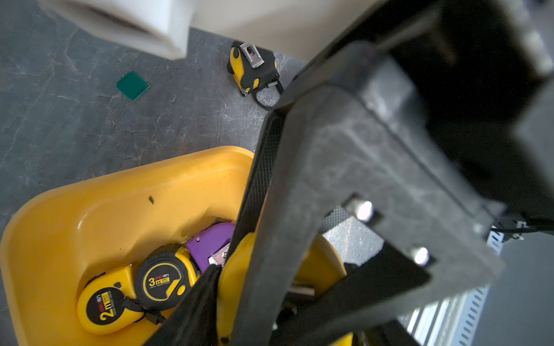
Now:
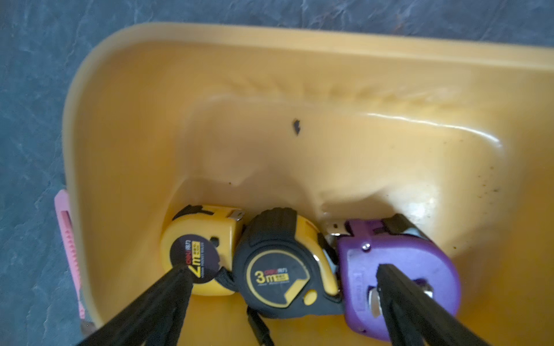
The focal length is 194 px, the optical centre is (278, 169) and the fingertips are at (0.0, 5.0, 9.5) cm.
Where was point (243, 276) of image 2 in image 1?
[141, 287]
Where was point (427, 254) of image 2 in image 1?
[226, 227]
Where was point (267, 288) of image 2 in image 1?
[155, 289]
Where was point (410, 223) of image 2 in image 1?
[219, 218]
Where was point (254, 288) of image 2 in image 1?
[148, 292]
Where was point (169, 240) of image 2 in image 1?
[83, 303]
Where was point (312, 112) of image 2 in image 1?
[157, 189]
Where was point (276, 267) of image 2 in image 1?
[162, 274]
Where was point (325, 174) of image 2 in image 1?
[177, 216]
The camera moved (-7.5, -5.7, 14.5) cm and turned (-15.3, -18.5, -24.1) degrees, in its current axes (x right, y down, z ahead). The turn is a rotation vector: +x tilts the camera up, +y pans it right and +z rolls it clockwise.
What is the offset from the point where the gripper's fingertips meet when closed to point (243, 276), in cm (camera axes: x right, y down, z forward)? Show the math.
Match in image 1: (141, 287)
Lens distortion: small
Corrected for the turn = (141, 287) rotated by (15.3, 18.5, 24.1) degrees = (208, 175)
Disparity in y = 175 - 276 = -101 px
Pixels from centre = 175 - 169 = 6 px
Depth = (focal length * move down - pixels from centre * move ahead) / disparity = (194 * (-5.7) - 6 * 14.5) / (-101) = (-1105.8 - 87) / (-101) = -1192.8 / (-101) = 11.8 cm
Right of the camera ~ -2.1 cm
Down from the camera ~ 6.1 cm
Offset = (right, down, depth) - fingertips = (-2.1, 6.1, 11.8) - (0.0, 5.0, 9.5) = (-2.1, 1.1, 2.3) cm
Between the fingers? no
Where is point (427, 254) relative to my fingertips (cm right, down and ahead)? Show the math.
Match in image 1: (226, 227)
Lens distortion: small
Corrected for the turn = (226, 227) rotated by (15.3, 18.5, 24.1) degrees = (282, 162)
Disparity in x = 282 - 427 = -145 px
Pixels from centre = 282 - 278 = 4 px
Depth = (focal length * move right - pixels from centre * move ahead) / disparity = (194 * (-7.5) - 4 * 14.5) / (-145) = (-1455 - 58) / (-145) = -1513 / (-145) = 10.4 cm
Right of the camera ~ 8.0 cm
Down from the camera ~ 4.3 cm
Offset = (right, down, depth) - fingertips = (8.0, 4.3, 10.4) - (0.0, 5.0, 9.5) = (8.0, -0.7, 0.9) cm
Between the fingers? no
